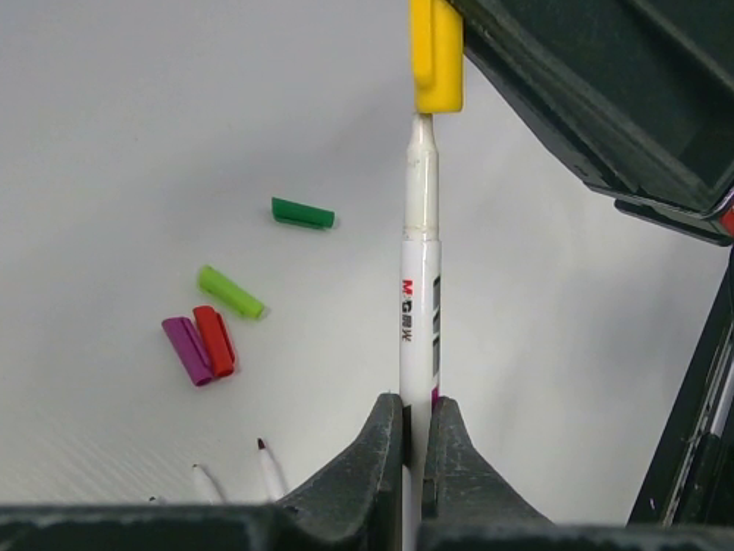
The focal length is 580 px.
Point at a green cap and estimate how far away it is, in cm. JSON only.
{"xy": [212, 281], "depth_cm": 33.5}
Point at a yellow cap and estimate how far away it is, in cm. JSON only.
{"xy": [435, 18], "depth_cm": 11.7}
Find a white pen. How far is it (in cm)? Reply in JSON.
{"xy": [422, 260], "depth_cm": 13.5}
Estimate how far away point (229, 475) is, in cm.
29.8
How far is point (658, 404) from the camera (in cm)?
43.2
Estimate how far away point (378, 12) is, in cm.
51.6
